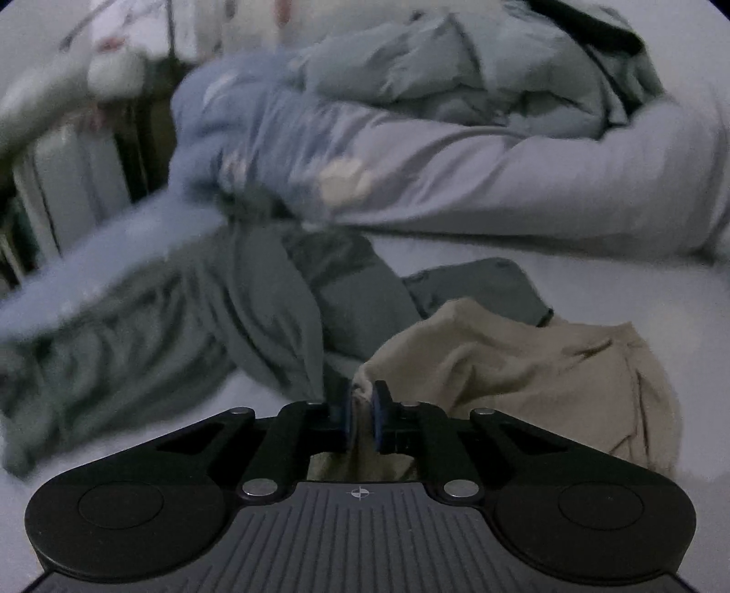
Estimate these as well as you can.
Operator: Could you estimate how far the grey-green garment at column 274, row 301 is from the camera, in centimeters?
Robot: It's 34.5 cm away.
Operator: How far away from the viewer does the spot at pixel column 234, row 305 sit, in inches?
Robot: Close to 13.5 in.
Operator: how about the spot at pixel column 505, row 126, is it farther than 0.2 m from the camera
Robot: yes
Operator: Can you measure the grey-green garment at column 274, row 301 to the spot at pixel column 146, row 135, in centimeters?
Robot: roughly 100.7 cm
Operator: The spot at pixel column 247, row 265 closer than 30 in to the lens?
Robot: yes
